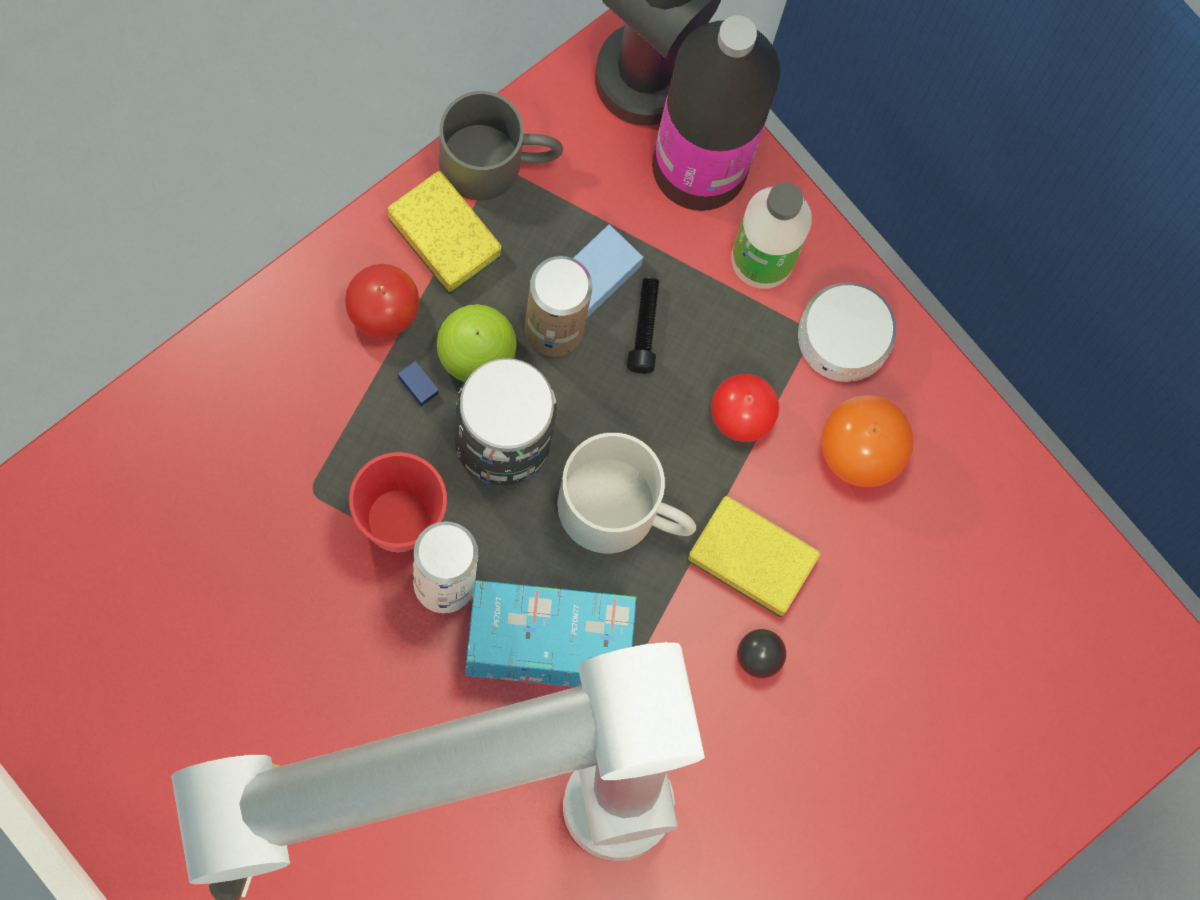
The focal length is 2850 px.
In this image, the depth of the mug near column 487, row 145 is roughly 2.59 m.
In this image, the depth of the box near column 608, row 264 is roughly 2.54 m.
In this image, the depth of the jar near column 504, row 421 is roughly 2.40 m.
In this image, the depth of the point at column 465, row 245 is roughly 2.54 m.
